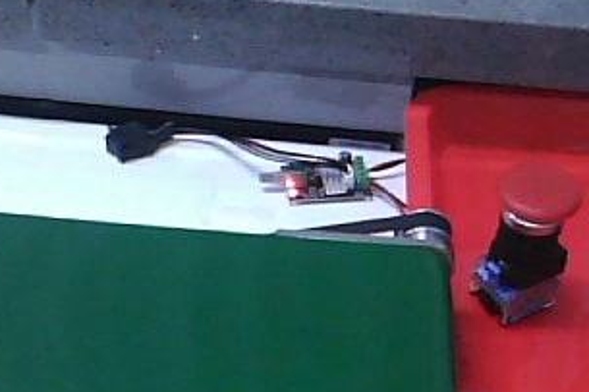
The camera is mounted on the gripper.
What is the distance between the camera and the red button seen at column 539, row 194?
About 42.6 cm.

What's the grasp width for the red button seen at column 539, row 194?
About 3.5 cm.

